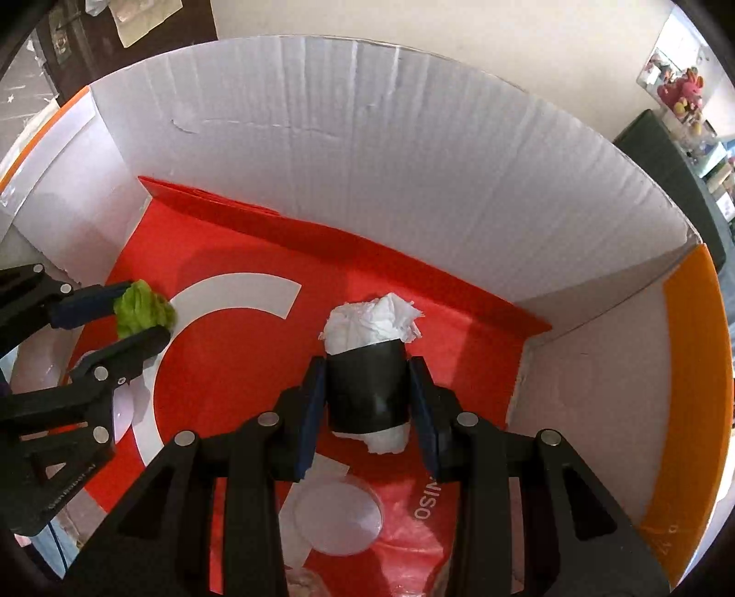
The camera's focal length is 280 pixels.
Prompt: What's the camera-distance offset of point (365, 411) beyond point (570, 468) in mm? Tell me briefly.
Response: Just about 53 millimeters.

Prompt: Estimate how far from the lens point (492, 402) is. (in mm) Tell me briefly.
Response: 132 millimeters or so.

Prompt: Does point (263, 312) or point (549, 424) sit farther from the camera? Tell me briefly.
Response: Point (263, 312) is deeper.

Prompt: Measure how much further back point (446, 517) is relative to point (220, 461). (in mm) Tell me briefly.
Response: Point (446, 517) is 55 millimeters farther back.

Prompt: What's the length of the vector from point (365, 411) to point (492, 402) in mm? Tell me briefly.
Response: Around 74 millimeters, point to point.

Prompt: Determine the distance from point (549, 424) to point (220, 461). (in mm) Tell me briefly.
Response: Looks like 140 millimeters.

